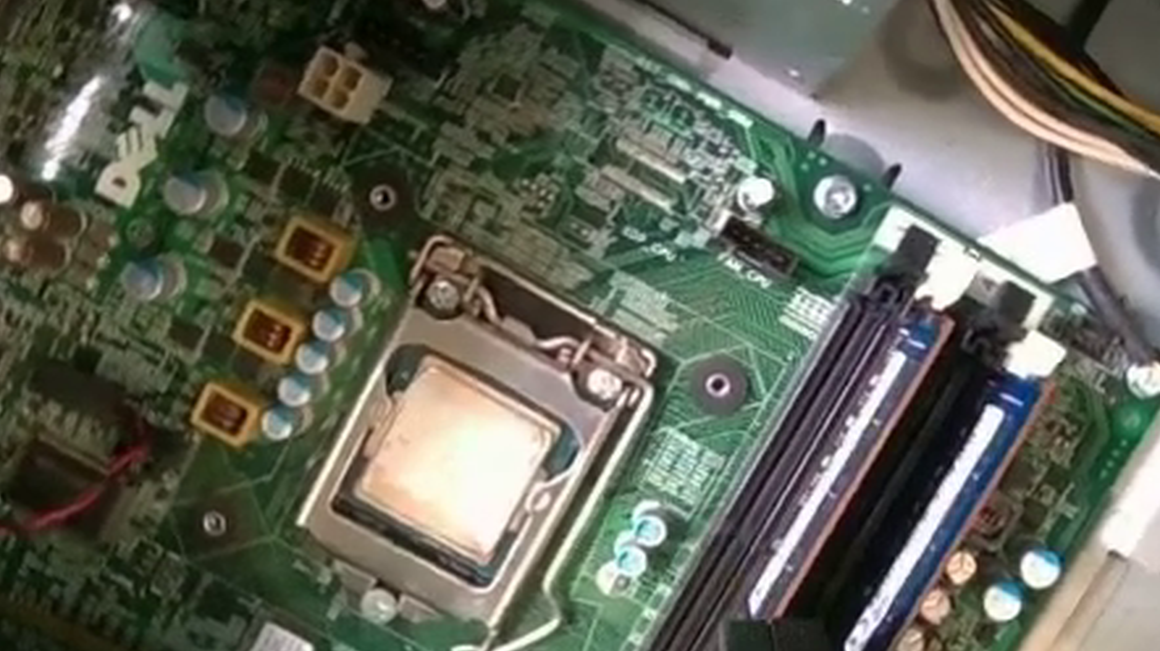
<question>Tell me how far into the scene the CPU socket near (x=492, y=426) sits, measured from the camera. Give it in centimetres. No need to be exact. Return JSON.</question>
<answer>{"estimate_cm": 20}</answer>
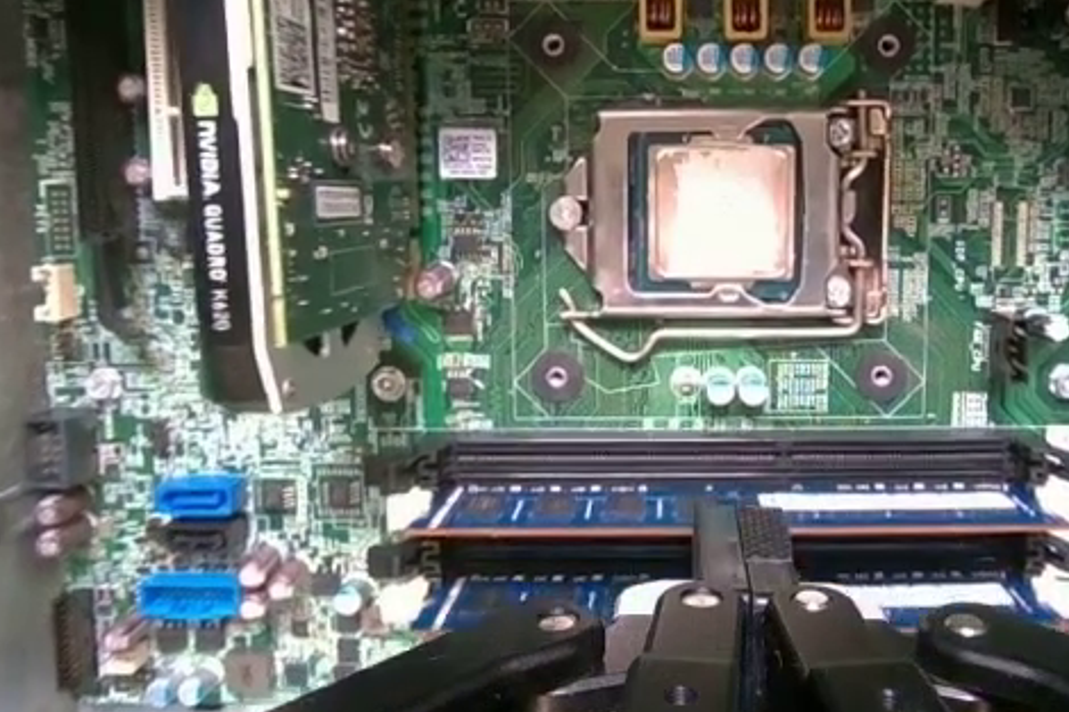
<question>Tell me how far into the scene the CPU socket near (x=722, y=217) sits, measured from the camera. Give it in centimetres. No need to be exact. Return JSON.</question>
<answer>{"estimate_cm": 20}</answer>
